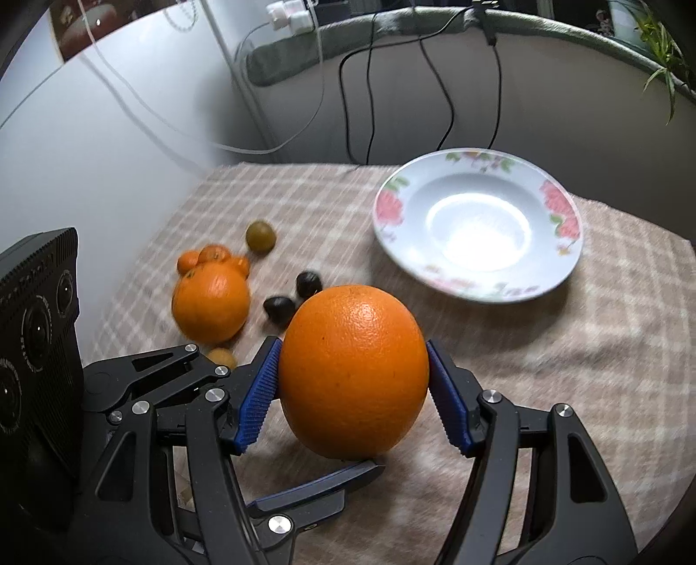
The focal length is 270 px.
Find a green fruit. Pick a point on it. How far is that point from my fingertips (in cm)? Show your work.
Where the fingertips would meet: pixel (352, 348), depth: about 12.9 cm
Green fruit: pixel (260, 237), depth: about 25.4 cm
Ahead = object depth - fingertip depth = 25.4 - 12.9 = 12.5 cm
Right of the fingertips: about -9.0 cm
Down from the fingertips: about -7.4 cm
Straight-line distance = sqrt(ahead^2 + right^2 + down^2) = sqrt(12.5^2 + (-9.0)^2 + (-7.4)^2) = 17.1 cm
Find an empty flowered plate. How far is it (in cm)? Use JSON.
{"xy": [561, 217], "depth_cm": 16.8}
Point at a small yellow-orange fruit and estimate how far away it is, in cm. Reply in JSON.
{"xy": [222, 357], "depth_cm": 17.6}
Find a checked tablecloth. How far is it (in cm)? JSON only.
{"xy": [543, 370], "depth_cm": 13.3}
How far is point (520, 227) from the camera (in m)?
0.195
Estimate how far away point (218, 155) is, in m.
0.466
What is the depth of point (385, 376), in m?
0.084
